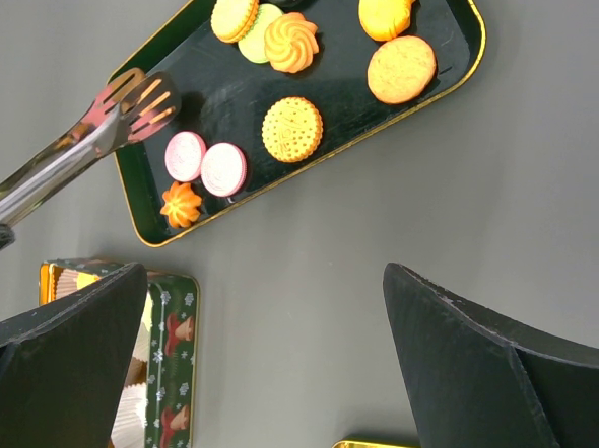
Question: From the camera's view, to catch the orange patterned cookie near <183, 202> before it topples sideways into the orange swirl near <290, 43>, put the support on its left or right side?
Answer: right

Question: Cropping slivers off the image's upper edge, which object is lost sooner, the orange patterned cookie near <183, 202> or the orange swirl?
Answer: the orange swirl

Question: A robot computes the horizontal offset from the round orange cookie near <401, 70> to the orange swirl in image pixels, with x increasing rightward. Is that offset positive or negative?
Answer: negative

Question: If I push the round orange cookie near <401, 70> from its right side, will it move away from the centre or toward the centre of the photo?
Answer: toward the centre

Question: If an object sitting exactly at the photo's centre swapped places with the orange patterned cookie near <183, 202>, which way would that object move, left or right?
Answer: left

